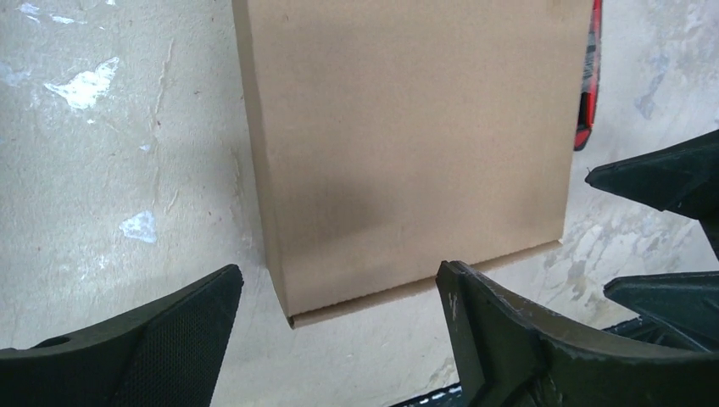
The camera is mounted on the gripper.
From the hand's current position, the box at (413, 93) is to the right.
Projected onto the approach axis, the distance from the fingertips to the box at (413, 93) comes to 6.6 centimeters.
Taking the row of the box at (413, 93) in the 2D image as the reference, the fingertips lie below it.
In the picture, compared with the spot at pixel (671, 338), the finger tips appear higher.
